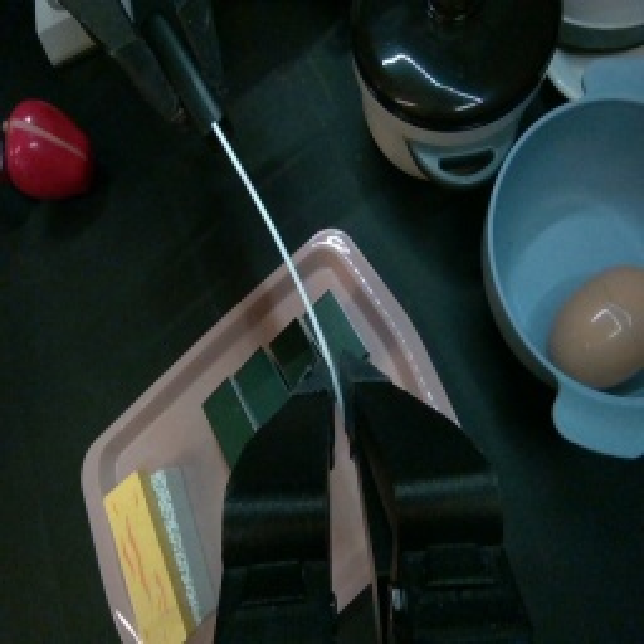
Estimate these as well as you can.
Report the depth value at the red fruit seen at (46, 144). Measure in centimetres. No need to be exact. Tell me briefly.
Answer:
Looking through the camera, the red fruit seen at (46, 144) is about 30 centimetres away.
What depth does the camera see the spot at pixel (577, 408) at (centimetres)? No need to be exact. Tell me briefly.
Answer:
Along the camera's viewing axis, the spot at pixel (577, 408) is 19 centimetres out.
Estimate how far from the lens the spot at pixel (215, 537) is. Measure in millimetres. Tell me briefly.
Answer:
The spot at pixel (215, 537) lies at roughly 250 millimetres from the camera.
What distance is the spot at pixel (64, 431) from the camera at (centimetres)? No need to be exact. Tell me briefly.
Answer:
The spot at pixel (64, 431) is at a depth of 29 centimetres.
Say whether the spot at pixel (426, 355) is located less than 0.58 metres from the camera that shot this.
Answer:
Yes.
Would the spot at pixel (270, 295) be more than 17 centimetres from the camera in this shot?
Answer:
Yes.
